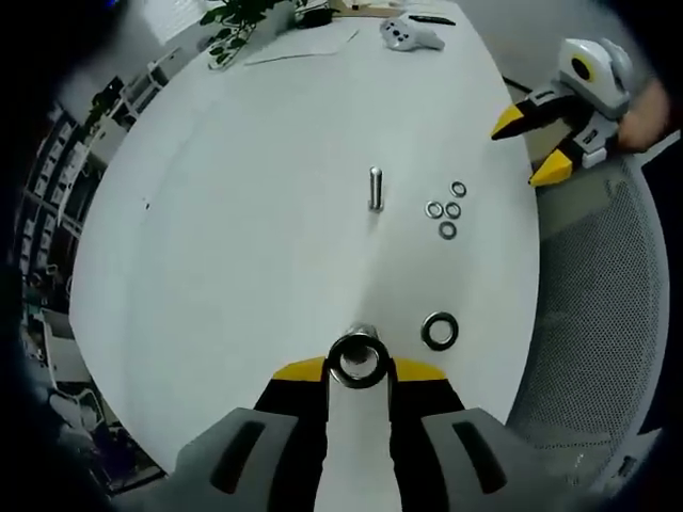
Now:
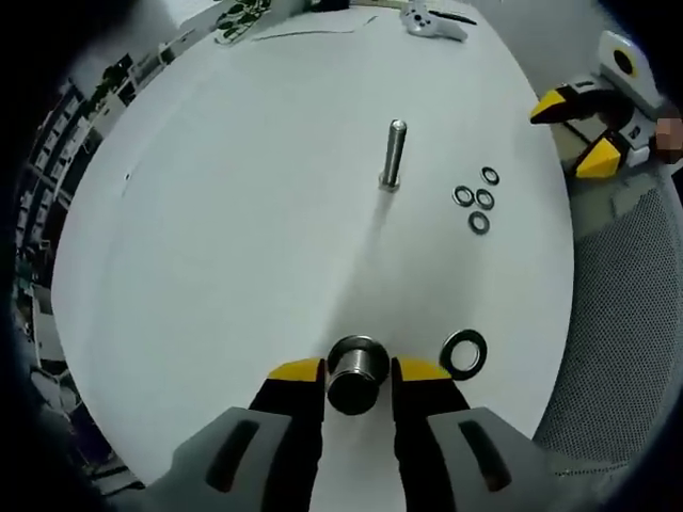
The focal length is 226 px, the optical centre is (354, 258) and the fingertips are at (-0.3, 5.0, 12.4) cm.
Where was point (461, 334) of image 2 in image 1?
[438, 318]
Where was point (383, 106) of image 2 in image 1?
[367, 134]
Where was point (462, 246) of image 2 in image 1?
[436, 253]
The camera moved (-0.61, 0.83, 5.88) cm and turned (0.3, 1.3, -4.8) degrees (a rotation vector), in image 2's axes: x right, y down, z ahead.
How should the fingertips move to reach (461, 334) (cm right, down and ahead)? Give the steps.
Match in image 1: (438, 318)
Lens distortion: too large to triangulate
Depth by eye: about 13.5 cm
Right of the camera: about 7.2 cm
Down from the camera: about 5.2 cm
Offset = (right, down, depth) - fingertips = (7.2, 5.2, 13.5) - (-0.3, 5.0, 12.4) = (7.5, 0.2, 1.1) cm
If I closed now, would that point be between the fingertips? no
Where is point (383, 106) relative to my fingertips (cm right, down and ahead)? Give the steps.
Match in image 1: (367, 134)
Lens distortion: too large to triangulate
Depth by eye: about 19.1 cm
Right of the camera: about 2.9 cm
Down from the camera: about -15.6 cm
Offset = (right, down, depth) - fingertips = (2.9, -15.6, 19.1) - (-0.3, 5.0, 12.4) = (3.2, -20.6, 6.7) cm
If I closed now, would that point be between the fingertips? no
